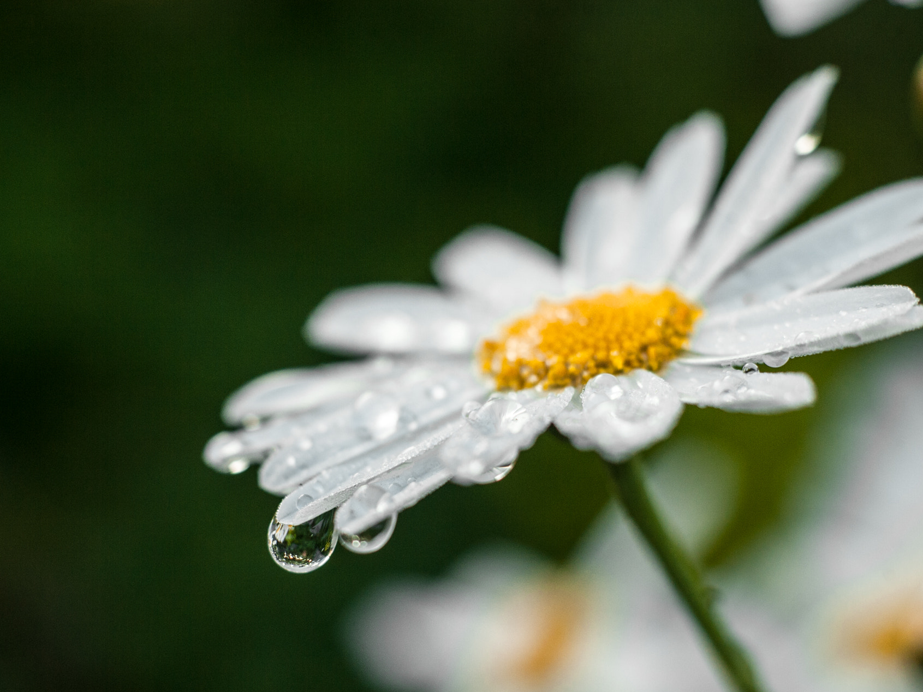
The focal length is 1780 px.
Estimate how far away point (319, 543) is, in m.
0.086
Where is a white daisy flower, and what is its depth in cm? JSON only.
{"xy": [585, 329], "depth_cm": 10.0}
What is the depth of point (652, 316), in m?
0.100
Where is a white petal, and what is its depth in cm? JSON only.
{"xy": [847, 244], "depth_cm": 9.3}
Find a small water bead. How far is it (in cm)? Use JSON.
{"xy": [303, 543], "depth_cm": 8.6}
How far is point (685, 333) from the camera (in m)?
0.099
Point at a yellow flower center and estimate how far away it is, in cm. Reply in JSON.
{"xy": [589, 339], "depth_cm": 9.9}
